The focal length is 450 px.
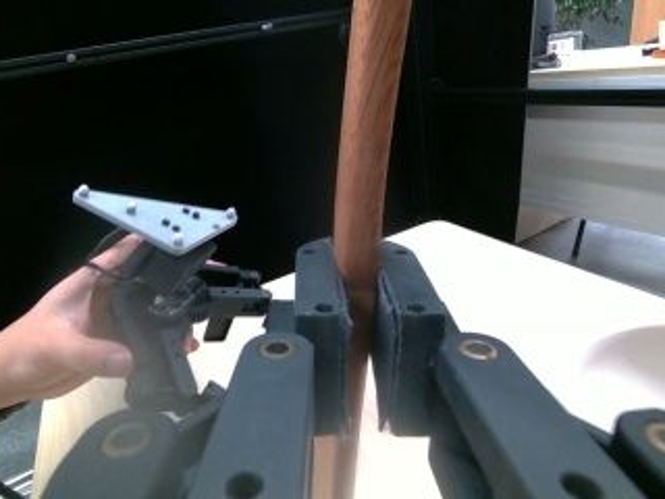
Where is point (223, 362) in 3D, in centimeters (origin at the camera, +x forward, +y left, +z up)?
(47.4, 11.6, -12.0)

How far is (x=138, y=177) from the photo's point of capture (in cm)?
118.8

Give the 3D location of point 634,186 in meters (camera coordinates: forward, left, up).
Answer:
(1.373, -0.897, 0.189)

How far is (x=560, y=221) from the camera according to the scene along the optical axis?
2.071 m

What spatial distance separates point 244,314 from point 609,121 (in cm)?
144.1

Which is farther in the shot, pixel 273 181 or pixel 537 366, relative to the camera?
pixel 273 181

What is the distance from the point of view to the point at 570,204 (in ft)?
5.111

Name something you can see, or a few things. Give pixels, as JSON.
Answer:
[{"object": "spatula handle", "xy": [370, 134]}]

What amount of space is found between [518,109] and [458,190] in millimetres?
330

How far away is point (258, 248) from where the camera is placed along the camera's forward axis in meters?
1.437

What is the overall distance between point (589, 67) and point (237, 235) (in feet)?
3.806

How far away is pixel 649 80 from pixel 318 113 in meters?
0.853

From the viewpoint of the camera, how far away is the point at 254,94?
1287 mm

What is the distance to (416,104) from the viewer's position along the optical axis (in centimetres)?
143.0

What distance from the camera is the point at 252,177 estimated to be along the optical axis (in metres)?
1.358

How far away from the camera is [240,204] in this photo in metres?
1.361

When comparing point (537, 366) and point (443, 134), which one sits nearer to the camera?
point (537, 366)

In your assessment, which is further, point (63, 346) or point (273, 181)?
point (273, 181)
